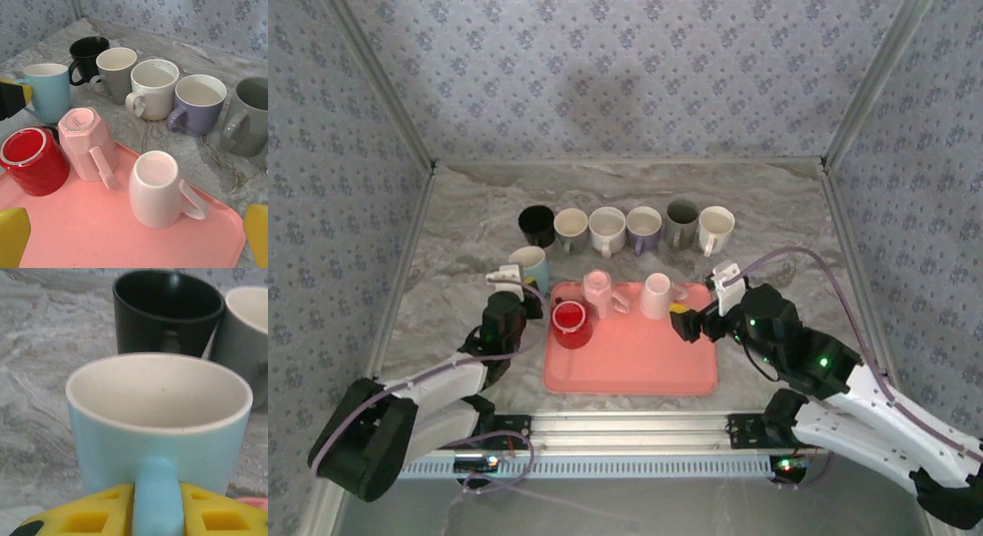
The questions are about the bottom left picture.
Question: In the tool frame, what's the up-or-down component of the offset to the black mug at pixel x=167, y=312 from the tool axis? I need it in cm.
Answer: 5.0 up

Question: In the tool frame, what's the up-or-down component of the offset to the light blue mug at pixel x=154, y=441 from the tool axis? I need it in cm.
Answer: 2.0 up

Question: Give me the side offset to the black mug at pixel x=167, y=312, measured from the fingertips. I need it in cm.
Answer: 1.1 right

